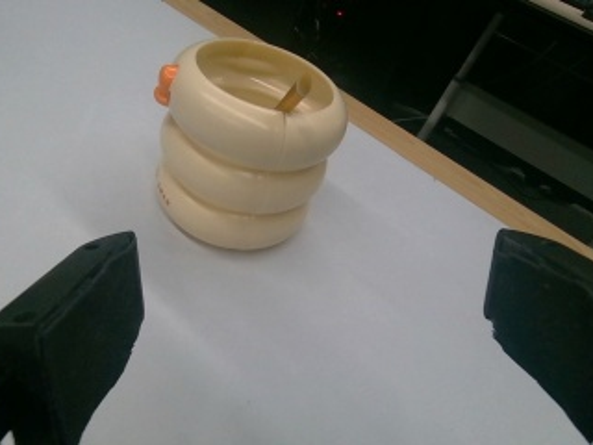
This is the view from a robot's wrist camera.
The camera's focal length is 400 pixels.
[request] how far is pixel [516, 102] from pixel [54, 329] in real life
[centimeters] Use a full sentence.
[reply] A straight line from pixel [54, 329] to pixel [516, 102] would be 186.0 centimeters long.
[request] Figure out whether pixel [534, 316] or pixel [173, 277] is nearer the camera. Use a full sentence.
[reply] Checking pixel [173, 277] against pixel [534, 316], the one with less depth is pixel [534, 316].
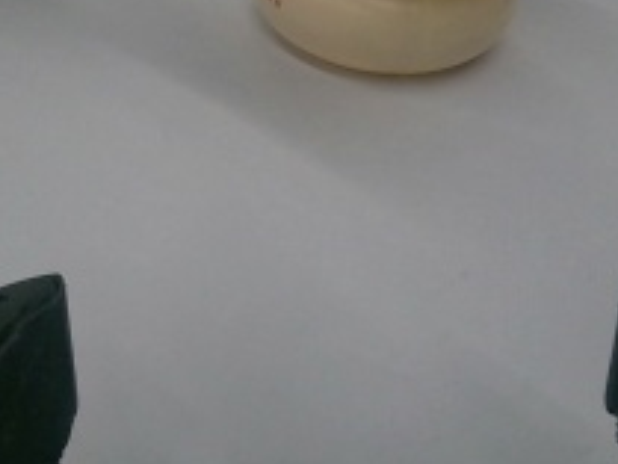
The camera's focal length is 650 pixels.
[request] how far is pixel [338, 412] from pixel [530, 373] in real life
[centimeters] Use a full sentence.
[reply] A straight line from pixel [530, 373] to pixel [338, 412] would be 5.1 centimeters long.
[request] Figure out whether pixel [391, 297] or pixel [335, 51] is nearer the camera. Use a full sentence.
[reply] Checking pixel [335, 51] against pixel [391, 297], the one with less depth is pixel [391, 297].
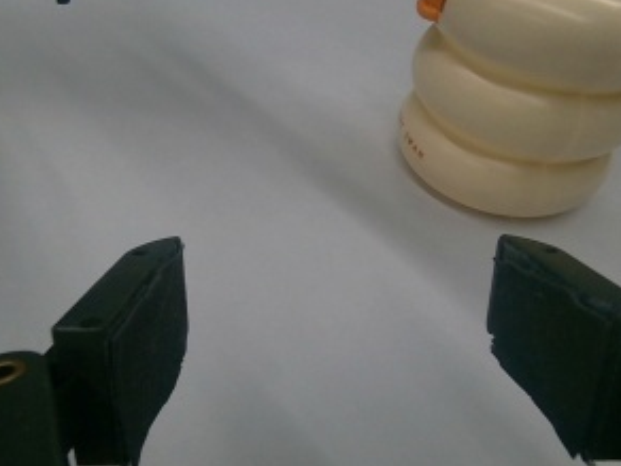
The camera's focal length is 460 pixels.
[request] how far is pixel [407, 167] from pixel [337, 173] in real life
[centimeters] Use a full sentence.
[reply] A straight line from pixel [337, 173] to pixel [407, 167] would be 3.8 centimeters long.
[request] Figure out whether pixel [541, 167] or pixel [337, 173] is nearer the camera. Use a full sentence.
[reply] Checking pixel [337, 173] against pixel [541, 167], the one with less depth is pixel [541, 167].
